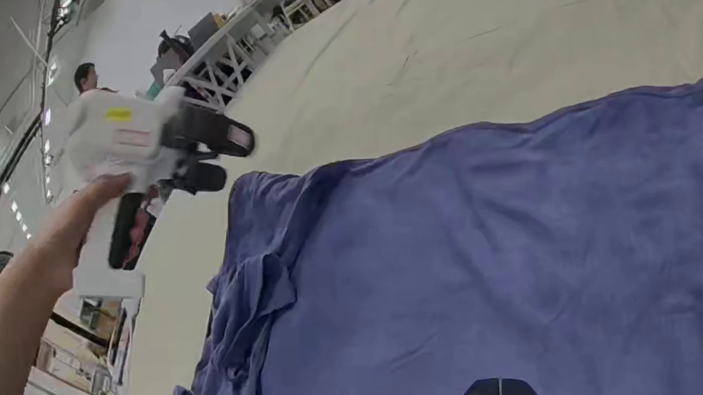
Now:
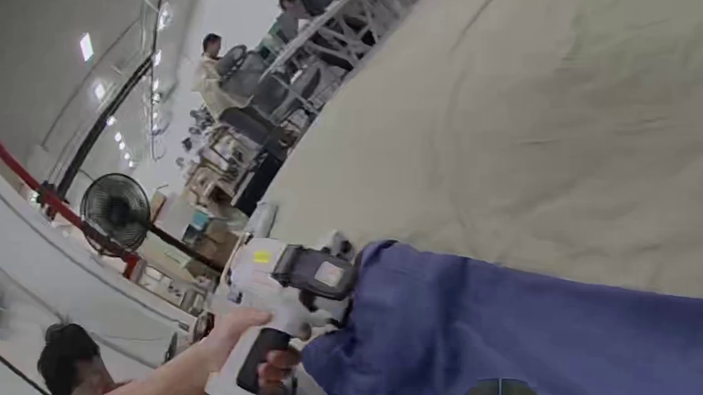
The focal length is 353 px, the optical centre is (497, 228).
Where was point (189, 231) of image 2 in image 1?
[86, 307]
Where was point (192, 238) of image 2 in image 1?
[90, 315]
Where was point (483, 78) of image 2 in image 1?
[316, 115]
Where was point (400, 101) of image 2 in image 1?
hidden
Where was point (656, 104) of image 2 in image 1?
[473, 117]
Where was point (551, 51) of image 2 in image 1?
[380, 77]
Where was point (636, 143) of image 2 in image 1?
[448, 164]
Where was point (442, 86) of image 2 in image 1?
[282, 128]
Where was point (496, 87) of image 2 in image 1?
[326, 123]
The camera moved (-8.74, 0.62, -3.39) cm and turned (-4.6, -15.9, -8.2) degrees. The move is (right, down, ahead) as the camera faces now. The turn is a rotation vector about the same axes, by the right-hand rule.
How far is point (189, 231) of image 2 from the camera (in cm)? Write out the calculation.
Match in image 1: (86, 307)
Lens distortion: too large to triangulate
Estimated depth ≈ 230.7 cm
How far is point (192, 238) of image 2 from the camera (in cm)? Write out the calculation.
Match in image 1: (90, 315)
Lens distortion: too large to triangulate
Estimated depth ≈ 230.3 cm
